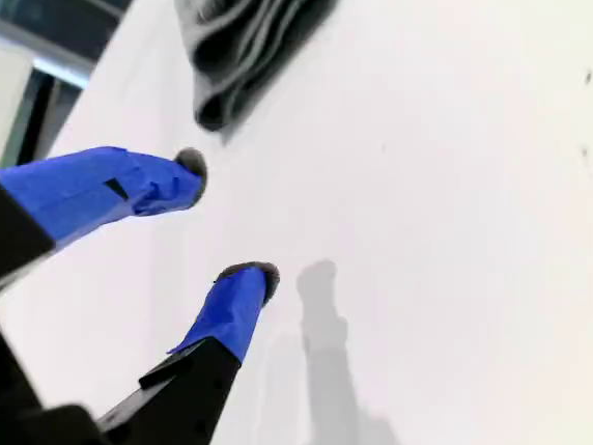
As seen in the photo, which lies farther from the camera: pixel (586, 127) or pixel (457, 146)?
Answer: pixel (457, 146)
